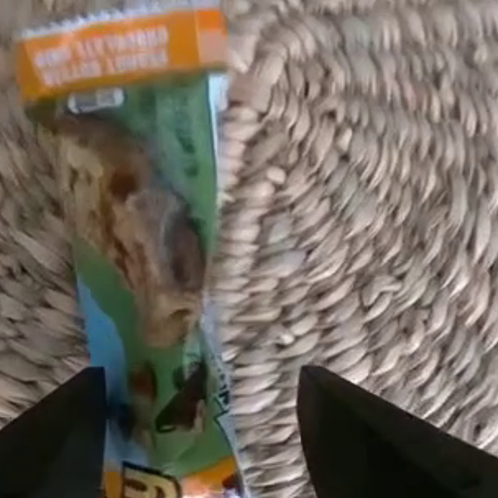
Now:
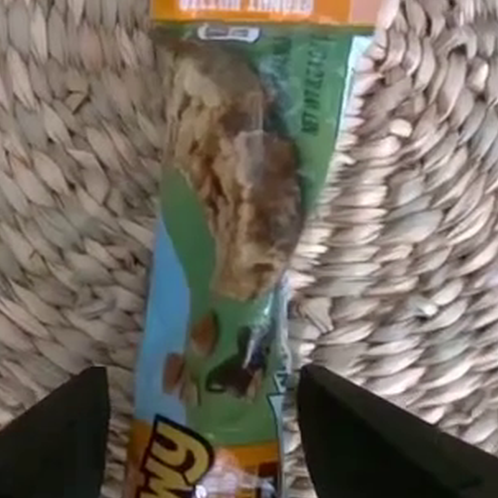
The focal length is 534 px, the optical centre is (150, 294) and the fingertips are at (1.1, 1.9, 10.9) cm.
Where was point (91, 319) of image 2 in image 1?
out of view
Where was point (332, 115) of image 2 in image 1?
[208, 156]
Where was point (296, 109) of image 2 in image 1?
[175, 159]
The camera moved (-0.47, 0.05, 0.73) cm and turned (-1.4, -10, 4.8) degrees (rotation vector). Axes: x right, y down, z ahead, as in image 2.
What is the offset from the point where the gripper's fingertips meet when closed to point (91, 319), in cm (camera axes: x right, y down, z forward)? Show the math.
Match in image 1: out of view, so can't triangulate
Estimated depth ~ 11.3 cm
Right of the camera = (x - centre x) * depth / focal length = (91 - 150) * 11.3 / 534 = -1.2 cm
Down from the camera = (y - centre y) * depth / focal length = (319 - 294) * 11.3 / 534 = 0.5 cm
From the fingertips = (right, down, depth) - fingertips = (-1.2, 0.5, 11.3) - (1.1, 1.9, 10.9) = (-2.3, -1.4, 0.4) cm
Between the fingers? maybe
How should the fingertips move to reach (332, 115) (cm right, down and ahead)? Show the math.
Match in image 1: (208, 156)
Lens distortion: small
Without the rotation = (208, 156) rotated by (1.4, 10, -4.8) degrees = (293, 129)
Disparity in x = 293 - 332 = -39 px
Pixels from centre = 293 - 150 = 143 px
Depth = (focal length * move right - pixels from centre * move ahead) / disparity = (534 * (-0.47) - 143 * 0.73) / (-39) = (-250.98 - 104.39) / (-39) = -355.37 / (-39) = 9.1 cm
Right of the camera = (x - centre x) * depth / focal length = (332 - 150) * 9.1 / 534 = 3.1 cm
Down from the camera = (y - centre y) * depth / focal length = (115 - 294) * 9.1 / 534 = -3.1 cm
From the fingertips = (right, down, depth) - fingertips = (3.1, -3.1, 9.1) - (1.1, 1.9, 10.9) = (2.0, -5.0, -1.8) cm
Between the fingers? no
